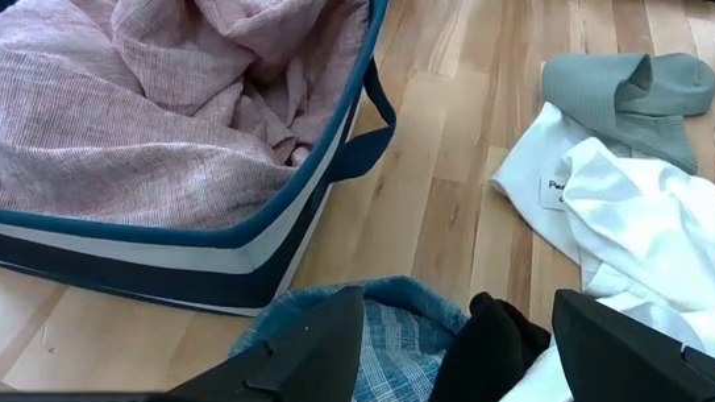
<question>Would a person facing the camera need to reach to their right to get the small grey-green cloth at (630,92)?</question>
<answer>no</answer>
<question>Which side of the image centre has room free of the small grey-green cloth at (630,92), left or right?</question>
<answer>left</answer>
